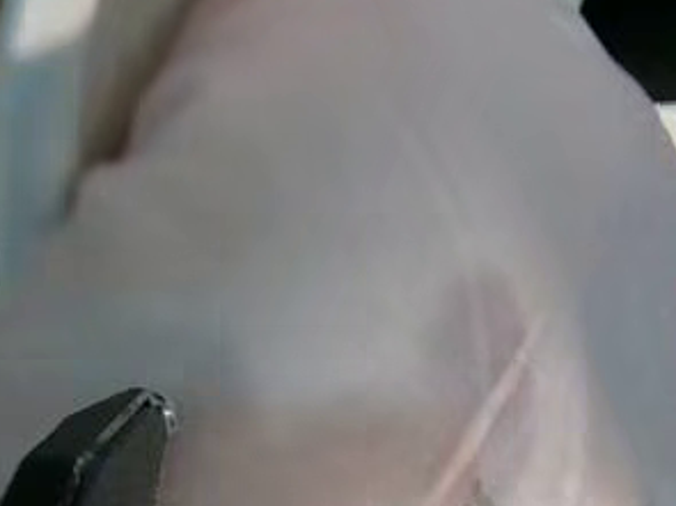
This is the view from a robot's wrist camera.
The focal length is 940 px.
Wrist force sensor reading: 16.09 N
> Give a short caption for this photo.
Blurry close-up of a pale surface
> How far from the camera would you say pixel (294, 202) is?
16.0 centimetres
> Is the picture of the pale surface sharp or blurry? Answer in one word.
Blurry
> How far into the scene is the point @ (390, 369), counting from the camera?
14.4 centimetres
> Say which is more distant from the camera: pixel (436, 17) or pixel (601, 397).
pixel (436, 17)
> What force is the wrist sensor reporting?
The wrist sensor is reporting a force of 16.09 N.
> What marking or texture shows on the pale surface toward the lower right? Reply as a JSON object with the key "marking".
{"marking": "a light diagonal streak or crease"}
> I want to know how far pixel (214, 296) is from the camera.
14.6 centimetres
